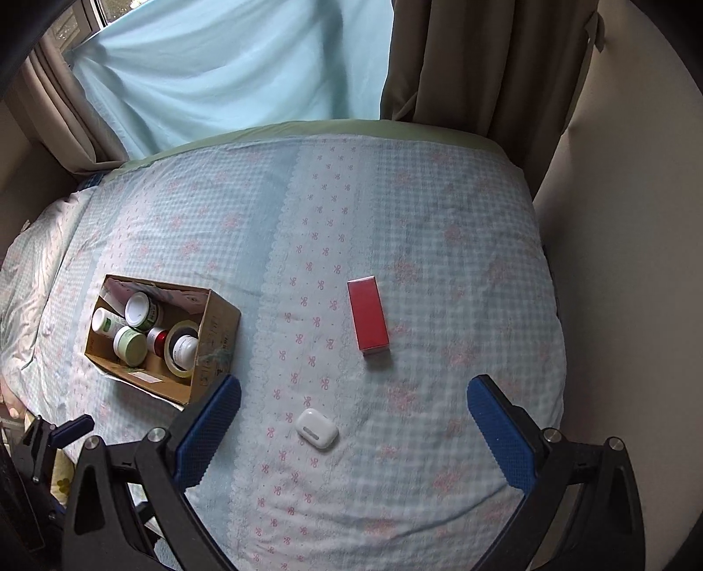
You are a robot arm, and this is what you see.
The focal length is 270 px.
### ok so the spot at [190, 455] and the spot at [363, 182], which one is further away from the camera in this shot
The spot at [363, 182].

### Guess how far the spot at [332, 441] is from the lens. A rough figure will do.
34 cm or so.

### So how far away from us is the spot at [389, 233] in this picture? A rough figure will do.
About 45 cm from the camera.

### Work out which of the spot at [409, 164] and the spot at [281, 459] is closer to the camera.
The spot at [281, 459], it seems.

